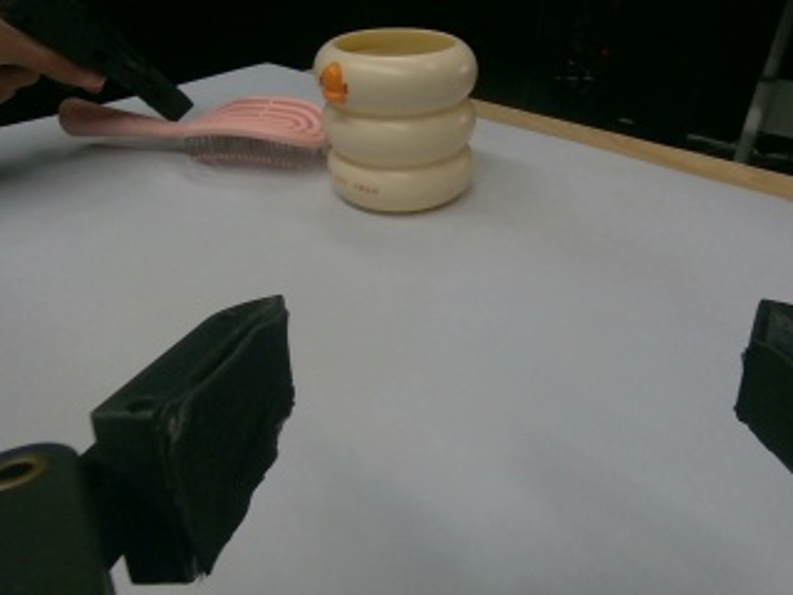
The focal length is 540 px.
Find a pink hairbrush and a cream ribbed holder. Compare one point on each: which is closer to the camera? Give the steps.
Pink hairbrush: at (261, 130), depth ≈ 39.4 cm
Cream ribbed holder: at (397, 75), depth ≈ 30.3 cm
Compare the depths: 30.3 < 39.4
Closer: cream ribbed holder
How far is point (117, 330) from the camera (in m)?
0.265
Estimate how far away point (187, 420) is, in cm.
6.0
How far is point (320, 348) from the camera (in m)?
0.256
